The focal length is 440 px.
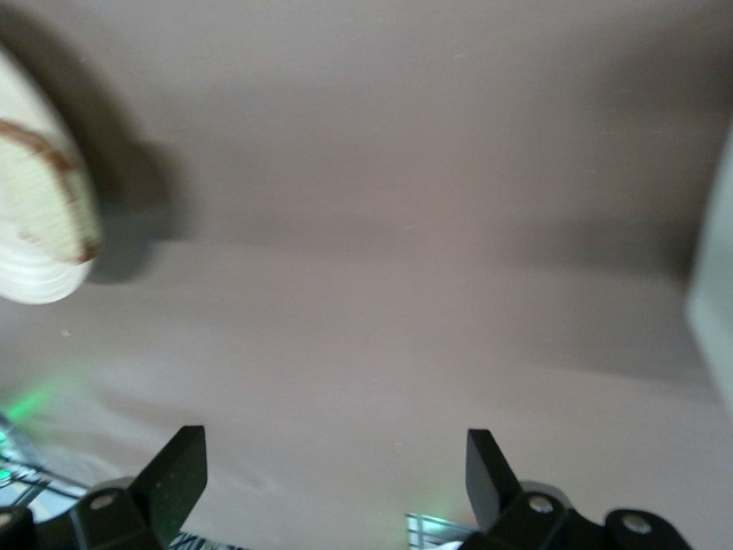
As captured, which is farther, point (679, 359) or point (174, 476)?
point (679, 359)

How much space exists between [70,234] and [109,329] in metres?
0.222

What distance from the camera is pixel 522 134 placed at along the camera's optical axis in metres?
0.305

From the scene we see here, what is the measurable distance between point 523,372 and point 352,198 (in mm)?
225

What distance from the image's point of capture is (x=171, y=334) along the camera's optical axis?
0.552m

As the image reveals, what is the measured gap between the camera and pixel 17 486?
1023 mm

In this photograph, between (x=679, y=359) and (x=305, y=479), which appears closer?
(x=679, y=359)

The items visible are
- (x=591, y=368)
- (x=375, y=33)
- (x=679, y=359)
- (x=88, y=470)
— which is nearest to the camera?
(x=375, y=33)

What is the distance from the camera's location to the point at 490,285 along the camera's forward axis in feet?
1.229

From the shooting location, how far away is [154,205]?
0.447m

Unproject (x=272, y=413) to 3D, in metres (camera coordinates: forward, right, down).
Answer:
(0.574, -0.126, 0.177)

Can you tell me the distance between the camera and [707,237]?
27.9 centimetres

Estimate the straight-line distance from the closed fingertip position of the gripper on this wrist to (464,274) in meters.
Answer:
0.240

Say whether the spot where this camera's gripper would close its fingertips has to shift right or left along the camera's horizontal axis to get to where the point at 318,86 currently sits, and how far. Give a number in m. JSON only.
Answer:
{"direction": "left", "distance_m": 0.027}

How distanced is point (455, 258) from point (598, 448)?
9.72 inches

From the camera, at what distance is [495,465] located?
4.80 inches

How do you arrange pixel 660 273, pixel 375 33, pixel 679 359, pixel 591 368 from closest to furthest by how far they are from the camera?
1. pixel 375 33
2. pixel 660 273
3. pixel 679 359
4. pixel 591 368

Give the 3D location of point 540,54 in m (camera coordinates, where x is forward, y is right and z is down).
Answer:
(0.277, 0.108, -0.140)

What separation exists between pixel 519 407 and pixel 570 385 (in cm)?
5.7

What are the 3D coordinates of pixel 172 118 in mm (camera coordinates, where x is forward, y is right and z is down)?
(387, -173, -139)

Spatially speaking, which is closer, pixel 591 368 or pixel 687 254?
pixel 687 254

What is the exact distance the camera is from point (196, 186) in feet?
1.370

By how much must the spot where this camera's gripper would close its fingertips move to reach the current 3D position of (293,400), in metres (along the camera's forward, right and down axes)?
(0.382, -0.082, 0.092)

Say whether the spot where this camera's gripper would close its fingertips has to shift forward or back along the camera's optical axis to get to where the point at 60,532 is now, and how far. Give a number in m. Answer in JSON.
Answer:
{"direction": "back", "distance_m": 0.064}

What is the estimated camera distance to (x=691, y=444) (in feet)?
1.292

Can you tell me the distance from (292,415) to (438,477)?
19.5 centimetres

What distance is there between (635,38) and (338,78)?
0.191 meters
